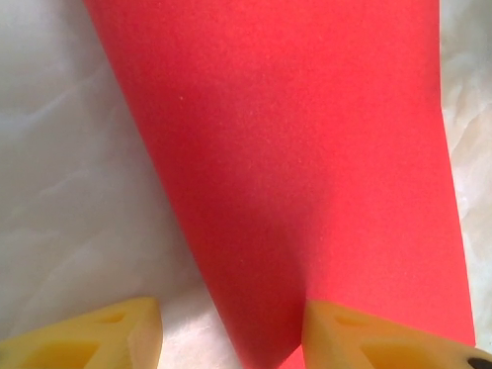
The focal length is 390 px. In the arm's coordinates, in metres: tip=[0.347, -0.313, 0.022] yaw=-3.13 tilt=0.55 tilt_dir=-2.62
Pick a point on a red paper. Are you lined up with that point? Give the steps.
Red paper: at (275, 57)
Going straight down, the gripper lands at: (220, 306)
Offset right in the picture ≈ 0.013 m
Offset up in the picture ≈ 0.061 m
Picture right, in the arm's axes = (cos(yaw), sin(yaw)) = (cos(-3.13), sin(-3.13)) = (-1.000, -0.012)
Picture up, in the arm's axes = (-sin(yaw), cos(yaw)) = (0.012, -1.000)
Move = offset right * picture right + offset up * picture up = 0.013 * (-1.000, -0.012) + 0.061 * (0.012, -1.000) = (-0.012, -0.061) m
New position = tip + move = (0.347, -0.313) + (-0.012, -0.061) = (0.335, -0.374) m
Length of the move = sqrt((-0.012)^2 + (-0.061)^2) = 0.062 m
Lined up (within 0.02 m)? 0.062 >= 0.02, so no
